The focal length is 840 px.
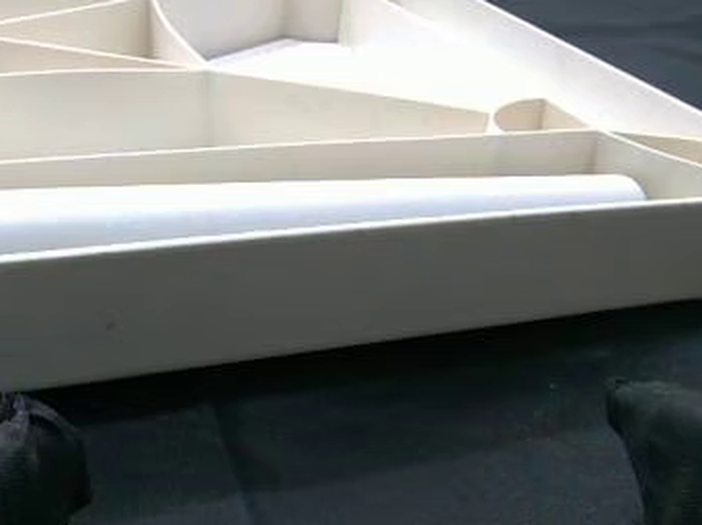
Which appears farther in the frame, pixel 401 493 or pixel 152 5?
pixel 152 5

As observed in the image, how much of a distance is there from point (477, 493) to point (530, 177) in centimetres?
10.8

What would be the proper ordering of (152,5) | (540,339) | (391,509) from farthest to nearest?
1. (152,5)
2. (540,339)
3. (391,509)

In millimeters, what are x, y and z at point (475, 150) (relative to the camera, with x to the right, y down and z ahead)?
(36, -33, 259)

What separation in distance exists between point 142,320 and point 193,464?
0.034 meters

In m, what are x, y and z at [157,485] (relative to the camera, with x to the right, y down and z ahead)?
(-0.040, 0.046, 0.168)

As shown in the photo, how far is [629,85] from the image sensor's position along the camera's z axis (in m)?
0.320

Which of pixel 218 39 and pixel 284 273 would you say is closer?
pixel 284 273

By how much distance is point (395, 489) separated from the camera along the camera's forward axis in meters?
0.174

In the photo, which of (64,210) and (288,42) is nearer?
(64,210)

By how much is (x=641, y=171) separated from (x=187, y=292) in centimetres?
15.2

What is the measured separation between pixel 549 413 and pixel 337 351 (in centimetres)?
5.4

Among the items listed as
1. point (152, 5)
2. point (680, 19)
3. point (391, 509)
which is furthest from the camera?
point (680, 19)

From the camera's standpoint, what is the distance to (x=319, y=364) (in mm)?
208

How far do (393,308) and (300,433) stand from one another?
0.138 ft

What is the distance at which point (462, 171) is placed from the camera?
0.257 m

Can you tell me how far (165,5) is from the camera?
37.0 centimetres

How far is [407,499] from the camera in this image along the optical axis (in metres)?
0.172

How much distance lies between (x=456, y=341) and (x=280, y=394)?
0.180 feet

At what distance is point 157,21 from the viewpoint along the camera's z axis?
353 mm

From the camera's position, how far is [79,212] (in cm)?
19.6

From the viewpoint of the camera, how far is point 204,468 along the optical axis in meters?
0.173

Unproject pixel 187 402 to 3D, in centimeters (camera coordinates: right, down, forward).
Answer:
(-3.8, 3.2, 19.1)
